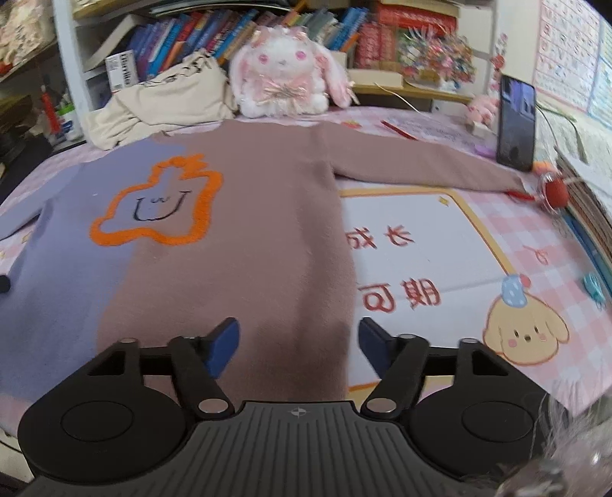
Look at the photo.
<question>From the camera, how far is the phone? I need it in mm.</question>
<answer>323 mm</answer>
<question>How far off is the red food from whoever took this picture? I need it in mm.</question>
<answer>No red food in view, so I can't say.</answer>
